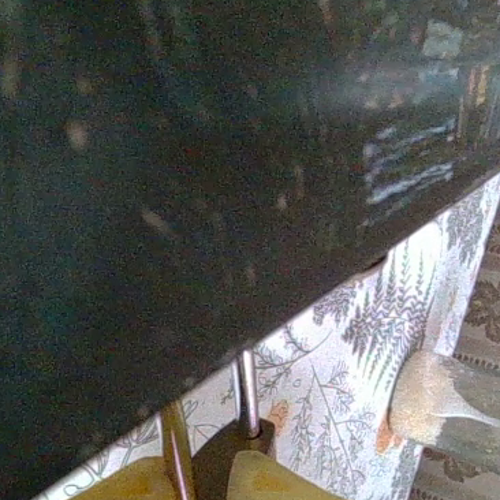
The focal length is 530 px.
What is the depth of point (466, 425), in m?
0.336
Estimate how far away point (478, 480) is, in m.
0.498
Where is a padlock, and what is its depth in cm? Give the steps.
Position in the image: (250, 433)
Endpoints: (219, 431), (272, 452)
Size in pixels = sqrt((272 - 219)^2 + (452 - 431)^2) = 57 px
Real size: about 1.2 cm
Distance = focal length * real size / size in pixels = 530 * 1.2 / 57 = 11.2 cm
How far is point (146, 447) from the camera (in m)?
0.168
